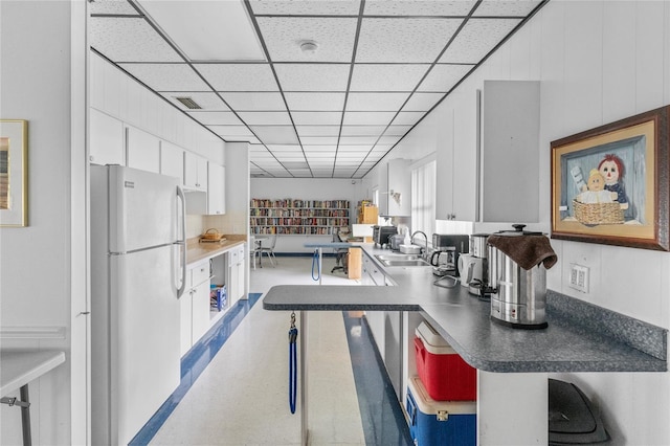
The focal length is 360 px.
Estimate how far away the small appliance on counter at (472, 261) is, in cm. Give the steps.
Opposite edges: (475, 234), (478, 297)
Physical size ≈ 38.0 cm
Size in the image = √((478 - 475)² + (297 - 234)²) = 63 px
Depth = focal length · physical size / size in the image = 360 · 38.0 / 63 = 217.1 cm
